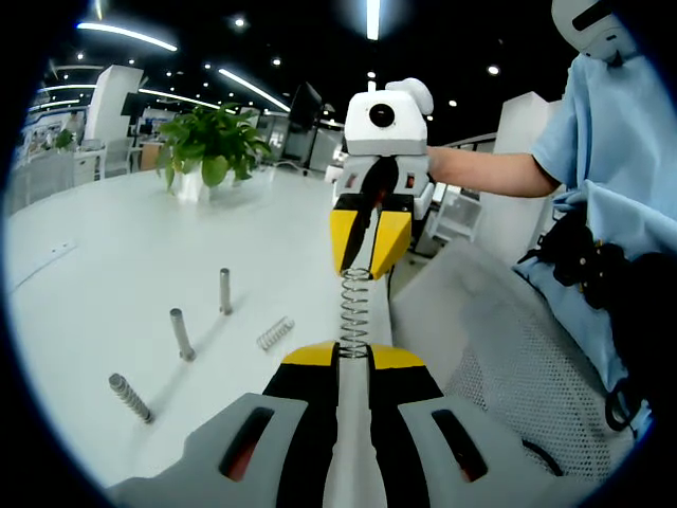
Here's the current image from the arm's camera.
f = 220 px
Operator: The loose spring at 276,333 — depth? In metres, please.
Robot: ~0.221 m
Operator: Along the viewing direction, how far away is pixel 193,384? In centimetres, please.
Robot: ~13.3 cm
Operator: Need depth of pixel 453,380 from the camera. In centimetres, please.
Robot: ~19.0 cm
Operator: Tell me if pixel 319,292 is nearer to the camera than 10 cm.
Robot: No
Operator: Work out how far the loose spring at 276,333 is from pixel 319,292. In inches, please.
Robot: ~4.8 in
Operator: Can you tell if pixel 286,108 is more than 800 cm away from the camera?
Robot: No
